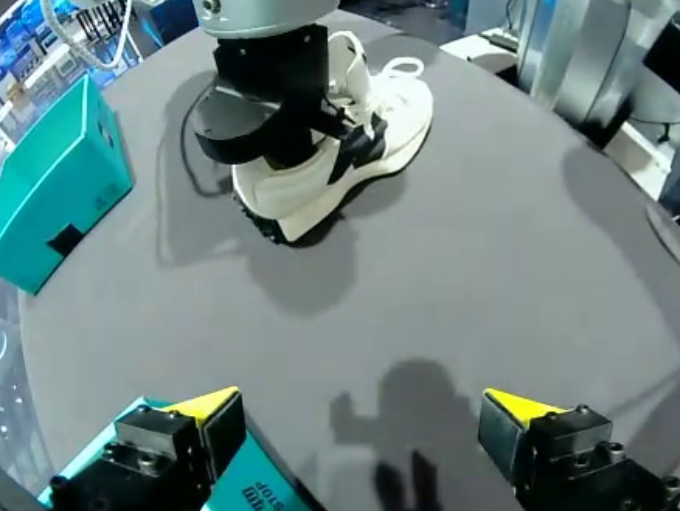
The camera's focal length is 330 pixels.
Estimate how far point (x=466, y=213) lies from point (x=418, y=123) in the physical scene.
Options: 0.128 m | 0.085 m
0.128 m
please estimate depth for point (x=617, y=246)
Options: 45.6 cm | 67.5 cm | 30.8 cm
30.8 cm
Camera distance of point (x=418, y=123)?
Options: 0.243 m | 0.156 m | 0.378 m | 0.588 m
0.378 m
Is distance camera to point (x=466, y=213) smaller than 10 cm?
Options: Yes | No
No
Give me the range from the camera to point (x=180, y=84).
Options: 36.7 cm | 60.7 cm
60.7 cm
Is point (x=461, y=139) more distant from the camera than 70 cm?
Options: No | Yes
No
